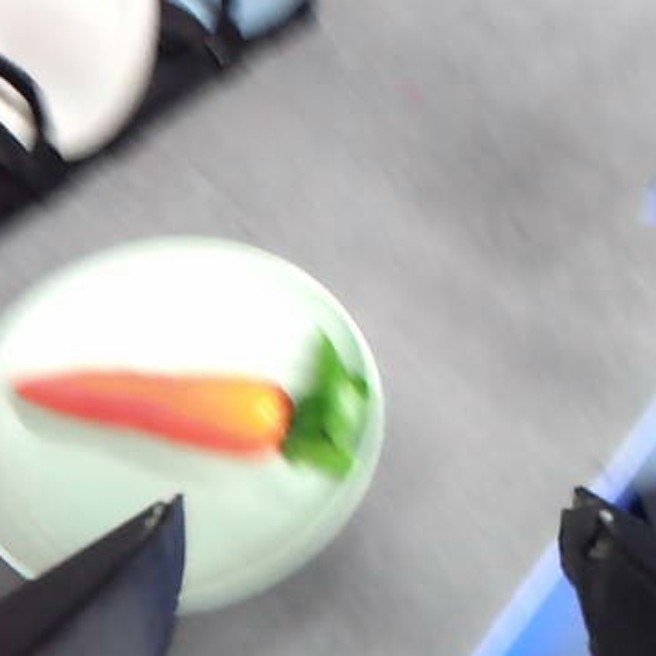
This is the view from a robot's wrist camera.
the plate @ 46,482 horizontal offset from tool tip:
left: 16.3cm
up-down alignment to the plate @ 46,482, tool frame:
down: 13.4cm
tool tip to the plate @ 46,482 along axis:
25.0cm
